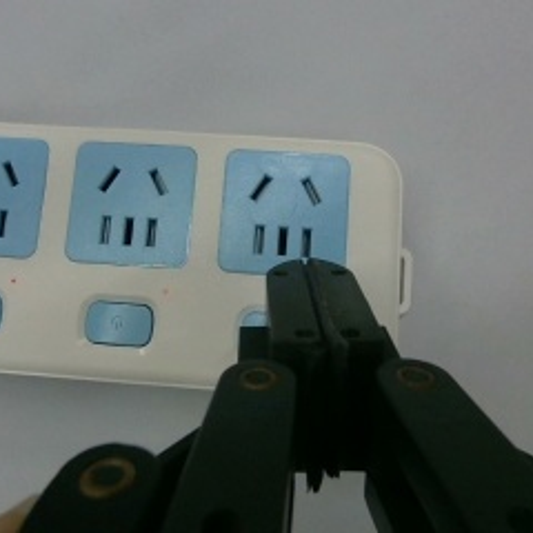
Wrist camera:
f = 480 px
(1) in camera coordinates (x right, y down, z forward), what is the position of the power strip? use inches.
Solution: -2.4, -0.2, 5.2
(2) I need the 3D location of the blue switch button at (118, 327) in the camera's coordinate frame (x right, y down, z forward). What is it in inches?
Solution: -1.5, 0.7, 5.1
